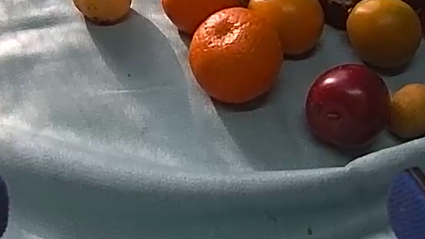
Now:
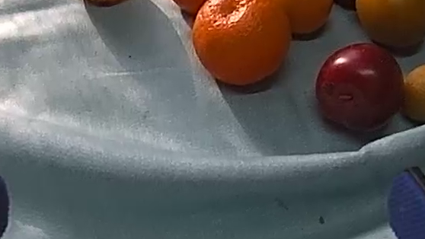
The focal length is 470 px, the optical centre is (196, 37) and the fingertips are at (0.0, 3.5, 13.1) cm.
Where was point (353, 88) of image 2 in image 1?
[340, 108]
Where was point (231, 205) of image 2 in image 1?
[224, 217]
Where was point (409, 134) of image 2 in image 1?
[394, 150]
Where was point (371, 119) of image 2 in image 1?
[357, 136]
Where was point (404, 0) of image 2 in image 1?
[392, 21]
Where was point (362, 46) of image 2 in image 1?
[351, 66]
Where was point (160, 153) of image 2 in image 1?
[157, 168]
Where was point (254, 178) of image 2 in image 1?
[246, 192]
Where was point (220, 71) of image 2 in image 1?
[215, 89]
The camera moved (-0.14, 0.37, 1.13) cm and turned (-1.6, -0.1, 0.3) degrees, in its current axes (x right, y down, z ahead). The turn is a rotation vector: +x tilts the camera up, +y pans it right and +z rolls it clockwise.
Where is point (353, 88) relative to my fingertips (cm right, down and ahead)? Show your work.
Match in image 1: (340, 108)
Lens distortion: small
Corrected for the turn = (340, 108) rotated by (1.6, 0.1, -0.3) degrees = (341, 94)
Shift in x = 341 − 353 = -12 px
Pixels from centre = 341 − 196 = 145 px
Depth = (focal length × move right − pixels from centre × move ahead) ÷ shift = (470 × (-0.14) − 145 × 1.13) ÷ (-12) = (-65.8 − 163.85) ÷ (-12) = -229.65 ÷ (-12) = 19.1 cm
Right of the camera ≈ 6.7 cm
Down from the camera ≈ 2.2 cm
Offset = (right, down, depth) − fingertips = (6.7, 2.2, 19.1) − (0.0, 3.5, 13.1) = (6.7, -1.3, 6.0) cm
Between the fingers? no
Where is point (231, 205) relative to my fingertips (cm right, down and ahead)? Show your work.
Match in image 1: (224, 217)
Lens distortion: too large to triangulate
Depth by eye ≈ 17.4 cm
Right of the camera ≈ 1.4 cm
Down from the camera ≈ 6.5 cm
Offset = (right, down, depth) − fingertips = (1.4, 6.5, 17.4) − (0.0, 3.5, 13.1) = (1.4, 3.0, 4.3) cm
Between the fingers? no
